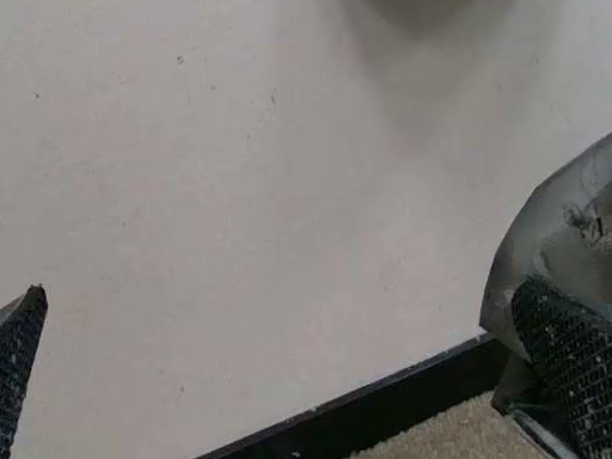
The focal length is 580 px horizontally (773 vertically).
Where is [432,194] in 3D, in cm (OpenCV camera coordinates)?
(12.4, -2.6, 60.1)

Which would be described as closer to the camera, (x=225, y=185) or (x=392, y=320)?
(x=225, y=185)

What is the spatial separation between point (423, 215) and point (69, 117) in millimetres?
349

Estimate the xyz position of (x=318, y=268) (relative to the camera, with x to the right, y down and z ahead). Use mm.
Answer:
(11, 28, 562)

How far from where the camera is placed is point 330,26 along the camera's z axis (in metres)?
0.510

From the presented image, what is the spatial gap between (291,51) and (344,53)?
5.2cm

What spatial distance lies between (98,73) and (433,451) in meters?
0.433

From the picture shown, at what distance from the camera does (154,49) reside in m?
0.448

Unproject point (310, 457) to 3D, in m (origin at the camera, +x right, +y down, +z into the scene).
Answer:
(0.003, 0.176, 0.595)

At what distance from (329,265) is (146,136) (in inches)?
7.97

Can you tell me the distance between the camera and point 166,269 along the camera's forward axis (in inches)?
19.37

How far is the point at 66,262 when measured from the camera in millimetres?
451

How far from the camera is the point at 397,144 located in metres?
0.568

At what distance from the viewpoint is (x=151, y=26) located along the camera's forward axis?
442mm

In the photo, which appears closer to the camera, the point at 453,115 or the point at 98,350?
the point at 98,350

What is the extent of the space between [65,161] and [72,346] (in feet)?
0.391

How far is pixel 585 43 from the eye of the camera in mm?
641

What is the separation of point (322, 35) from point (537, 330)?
1.340ft

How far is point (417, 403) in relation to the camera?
64.5 cm

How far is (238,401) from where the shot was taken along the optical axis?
55.5 centimetres
